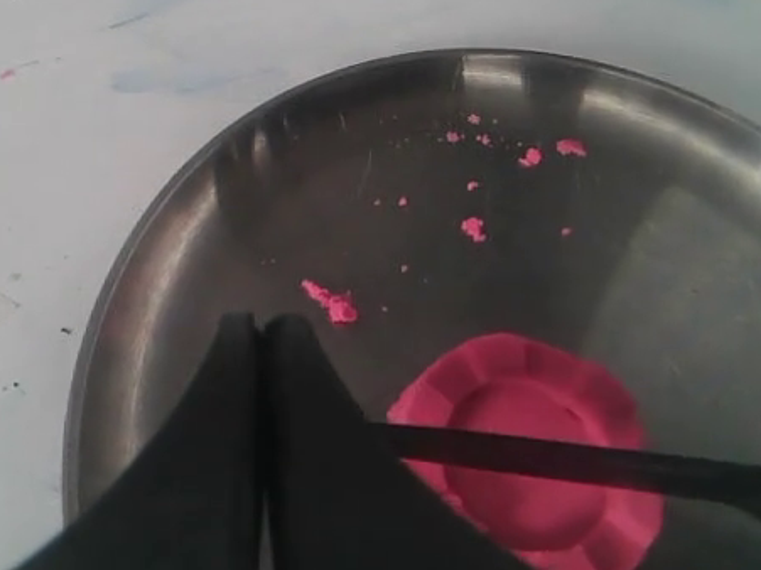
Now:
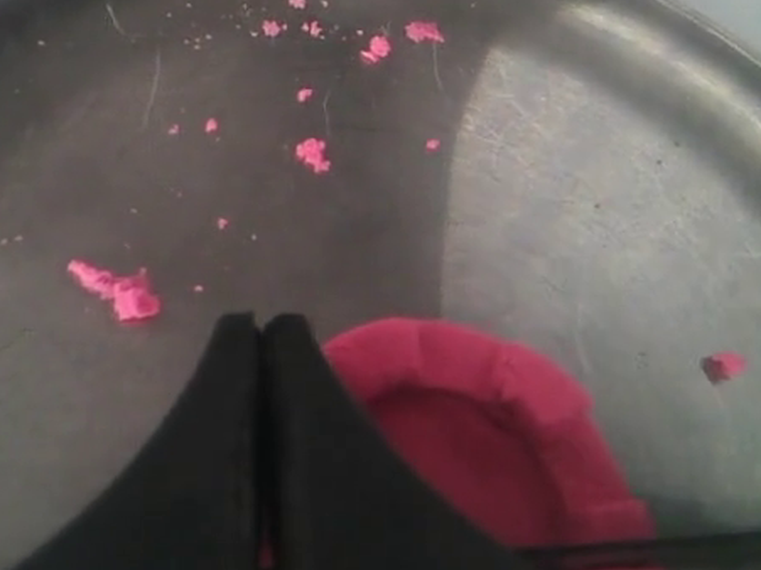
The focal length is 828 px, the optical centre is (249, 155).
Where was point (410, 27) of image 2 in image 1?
[560, 143]
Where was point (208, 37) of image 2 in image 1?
[406, 140]
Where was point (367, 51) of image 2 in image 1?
[523, 158]
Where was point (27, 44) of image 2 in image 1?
[287, 138]
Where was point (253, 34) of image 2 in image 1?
[439, 140]
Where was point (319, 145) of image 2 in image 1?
[479, 223]
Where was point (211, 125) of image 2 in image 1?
[403, 201]
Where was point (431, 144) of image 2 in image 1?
[565, 230]
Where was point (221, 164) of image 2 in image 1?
[408, 228]
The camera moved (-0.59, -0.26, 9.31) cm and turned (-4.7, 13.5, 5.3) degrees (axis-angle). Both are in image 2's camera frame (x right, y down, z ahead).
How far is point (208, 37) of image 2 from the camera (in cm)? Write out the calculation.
Same point in image 1: (406, 140)
Lens distortion: small
With the camera's turn undone = (406, 140) rotated by (4.7, -13.5, -5.3) degrees = (204, 67)
Disparity in y = 67 - 37 = 30 px
Pixels from centre = 67 - 155 = -88 px
Depth = (focal length × move down - pixels from centre × move ahead) / disparity = (828 × (-0.26) - (-88) × 9.31) / 30 = (-215.28 - (-819.28)) / 30 = 604 / 30 = 20.1 cm
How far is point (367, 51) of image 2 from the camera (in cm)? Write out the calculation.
Same point in image 1: (523, 158)
Lens distortion: small
With the camera's turn undone = (523, 158) rotated by (4.7, -13.5, -5.3) degrees = (316, 76)
Disparity in x = 316 - 367 = -51 px
Pixels from centre = 316 - 249 = 67 px
Depth = (focal length × move right - pixels from centre × move ahead) / disparity = (828 × (-0.59) - 67 × 9.31) / (-51) = (-488.52 - 623.77) / (-51) = -1112.29 / (-51) = 21.8 cm
